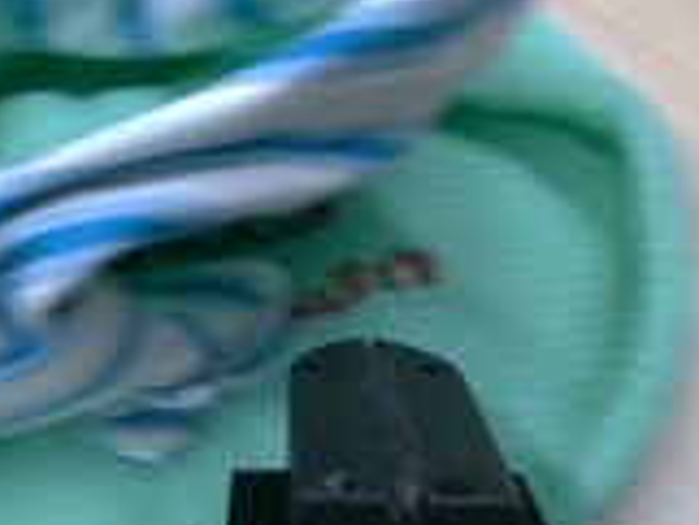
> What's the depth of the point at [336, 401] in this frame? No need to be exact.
around 87 mm
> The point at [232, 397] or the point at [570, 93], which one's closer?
the point at [232, 397]
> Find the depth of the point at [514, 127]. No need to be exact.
around 151 mm
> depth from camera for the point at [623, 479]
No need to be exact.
around 120 mm
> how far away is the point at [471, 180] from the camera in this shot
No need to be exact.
around 137 mm
